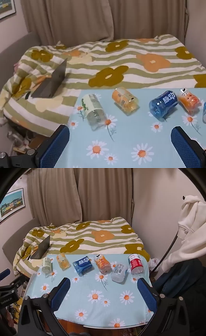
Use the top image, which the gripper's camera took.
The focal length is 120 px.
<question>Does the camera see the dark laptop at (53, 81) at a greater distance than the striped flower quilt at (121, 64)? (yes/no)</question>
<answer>No.</answer>
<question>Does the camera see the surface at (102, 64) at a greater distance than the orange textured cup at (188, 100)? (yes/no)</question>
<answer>Yes.</answer>
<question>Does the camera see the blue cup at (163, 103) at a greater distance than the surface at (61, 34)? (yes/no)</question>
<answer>No.</answer>
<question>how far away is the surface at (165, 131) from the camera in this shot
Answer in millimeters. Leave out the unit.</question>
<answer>316</answer>
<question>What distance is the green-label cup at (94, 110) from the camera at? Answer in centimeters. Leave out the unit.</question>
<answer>37</answer>
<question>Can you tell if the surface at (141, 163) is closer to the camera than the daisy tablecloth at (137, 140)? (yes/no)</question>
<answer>Yes.</answer>
